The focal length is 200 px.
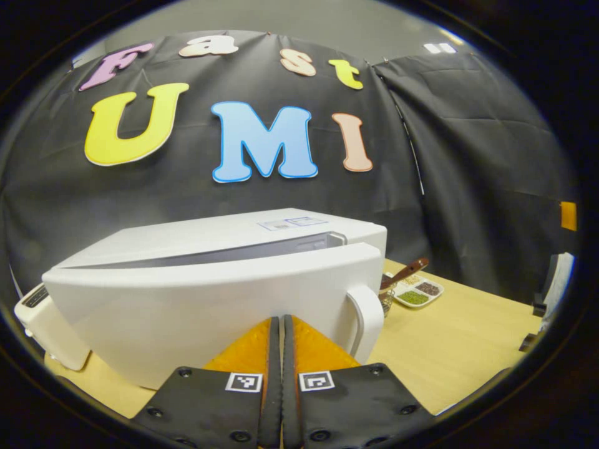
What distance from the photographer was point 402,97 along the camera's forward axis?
875mm

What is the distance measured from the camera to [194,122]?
1.532 ft

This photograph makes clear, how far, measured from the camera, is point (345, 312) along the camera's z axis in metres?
0.159

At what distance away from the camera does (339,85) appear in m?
0.759

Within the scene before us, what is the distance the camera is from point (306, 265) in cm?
14.1

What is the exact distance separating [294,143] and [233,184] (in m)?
0.270

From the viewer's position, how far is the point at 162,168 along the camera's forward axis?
43.6 cm

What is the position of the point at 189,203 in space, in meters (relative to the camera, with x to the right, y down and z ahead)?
(-0.298, -0.067, 0.484)

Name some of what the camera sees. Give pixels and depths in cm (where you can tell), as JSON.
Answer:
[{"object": "door", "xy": [204, 306], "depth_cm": 11.4}, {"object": "microwave", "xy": [229, 233]}]

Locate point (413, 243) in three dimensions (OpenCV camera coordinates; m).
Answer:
(0.612, 0.111, 0.939)

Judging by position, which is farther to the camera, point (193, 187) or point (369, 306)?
point (193, 187)

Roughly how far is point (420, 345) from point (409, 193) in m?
0.854

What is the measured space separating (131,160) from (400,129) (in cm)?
126.1

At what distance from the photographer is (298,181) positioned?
640mm

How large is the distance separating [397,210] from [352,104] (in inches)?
24.56

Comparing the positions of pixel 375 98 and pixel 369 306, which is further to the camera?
pixel 375 98

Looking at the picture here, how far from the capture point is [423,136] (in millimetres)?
854

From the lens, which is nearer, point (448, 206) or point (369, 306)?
point (369, 306)
